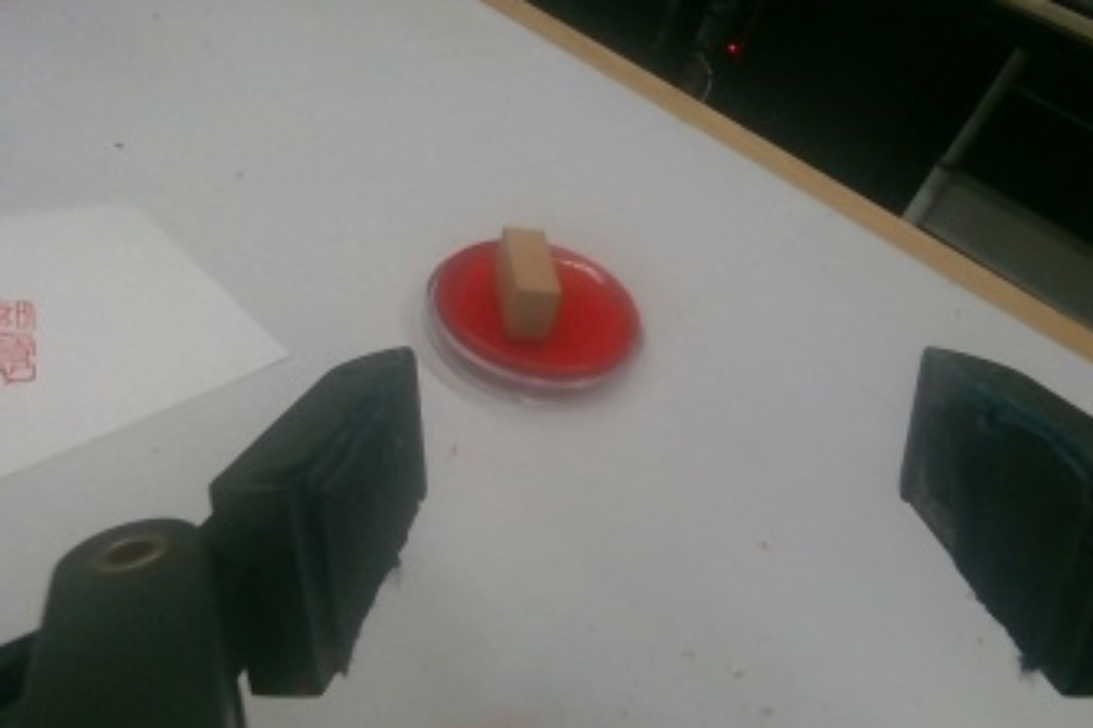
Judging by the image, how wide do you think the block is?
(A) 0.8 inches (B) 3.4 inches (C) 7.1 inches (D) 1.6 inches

A

